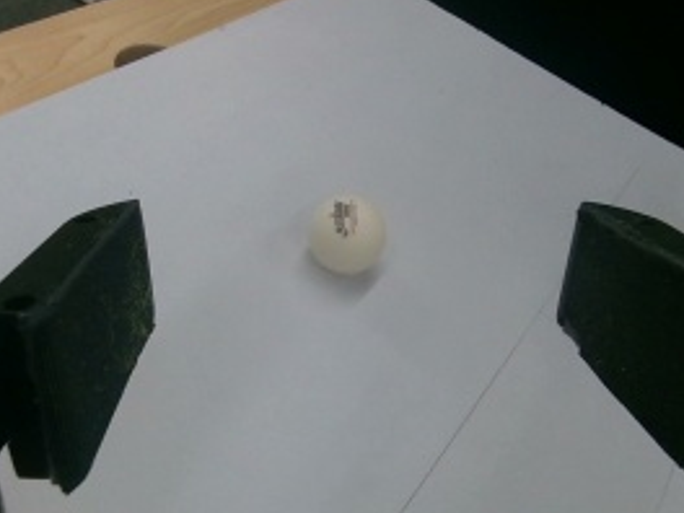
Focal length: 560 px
How far away from the viewer does the ping-pong ball sit?
(a) 59.4 cm
(b) 129.9 cm
(c) 284.0 cm
(d) 27.1 cm
d
Find the true width of the ping-pong ball.
(a) 6.9 cm
(b) 3.7 cm
b
